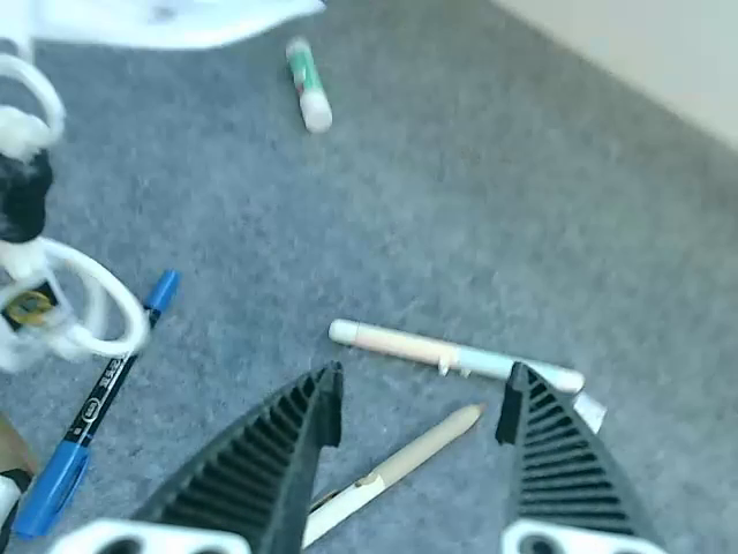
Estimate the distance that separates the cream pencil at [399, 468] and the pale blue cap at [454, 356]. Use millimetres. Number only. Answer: 67
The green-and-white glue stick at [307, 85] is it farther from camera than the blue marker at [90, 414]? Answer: yes
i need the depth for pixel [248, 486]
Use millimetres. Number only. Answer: 87
